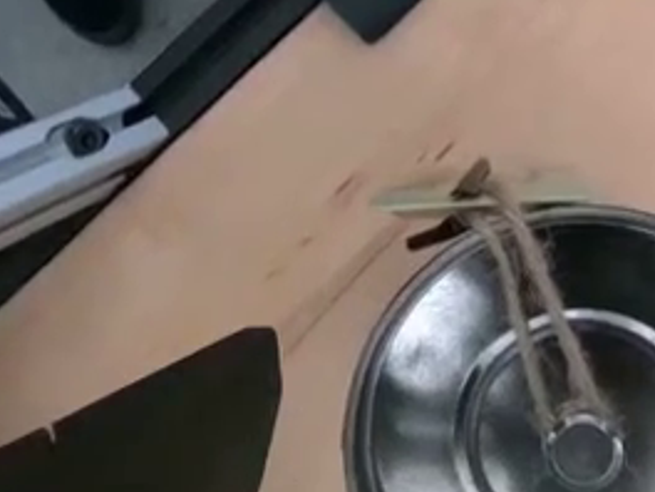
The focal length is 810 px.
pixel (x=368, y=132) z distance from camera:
222 mm
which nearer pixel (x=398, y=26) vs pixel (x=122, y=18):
Pixel (x=398, y=26)
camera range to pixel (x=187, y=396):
86 mm
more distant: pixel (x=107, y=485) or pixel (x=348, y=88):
Pixel (x=348, y=88)
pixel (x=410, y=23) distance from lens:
218 mm
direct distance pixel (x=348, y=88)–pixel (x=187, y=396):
150 mm
